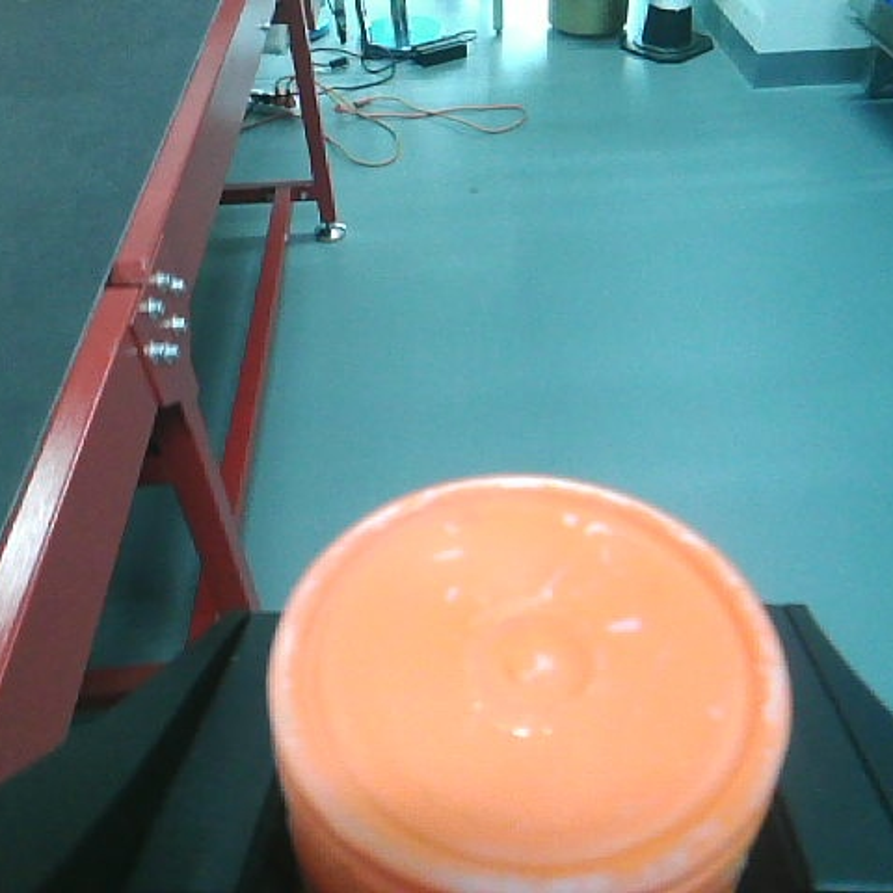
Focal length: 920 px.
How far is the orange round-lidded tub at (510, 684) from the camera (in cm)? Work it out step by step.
Physical size ≈ 4.8 cm
Endpoints: (268, 684), (789, 684)
Size in pixels = 789 − 268 = 521 px
Depth = focal length × physical size ÷ size in pixels = 920 × 4.8 ÷ 521 = 8.5 cm
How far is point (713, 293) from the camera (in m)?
2.065
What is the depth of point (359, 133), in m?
2.701
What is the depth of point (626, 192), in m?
2.414
